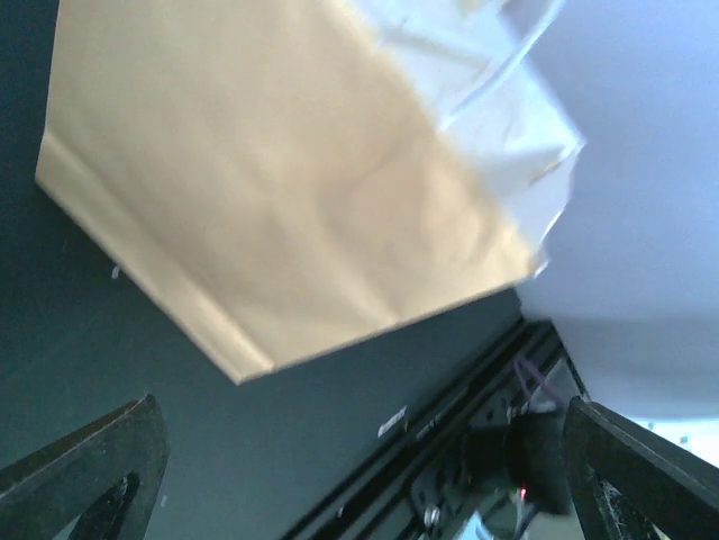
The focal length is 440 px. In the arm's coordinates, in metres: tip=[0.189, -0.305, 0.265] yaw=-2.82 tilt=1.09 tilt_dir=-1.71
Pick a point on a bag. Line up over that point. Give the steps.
Bag: at (255, 160)
Going straight down, the gripper lands at: (100, 467)
Gap right in the image ≈ -0.005 m (measured parallel to the ground, though from here the point appears right of the landing spot)
Gap up in the image ≈ 0.119 m
Image right, in the arm's axes = (cos(yaw), sin(yaw)) = (cos(-2.82), sin(-2.82)) = (-0.949, -0.316)
Image up, in the arm's axes = (-sin(yaw), cos(yaw)) = (0.316, -0.949)
Move = gap right * image right + gap up * image up = -0.005 * (-0.949, -0.316) + 0.119 * (0.316, -0.949) = (0.042, -0.111) m
New position = tip + move = (0.189, -0.305) + (0.042, -0.111) = (0.231, -0.416) m
Length of the move = sqrt(0.042^2 + (-0.111)^2) = 0.119 m
Lined up before moving (within 0.02 m)? 0.119 >= 0.02, so no
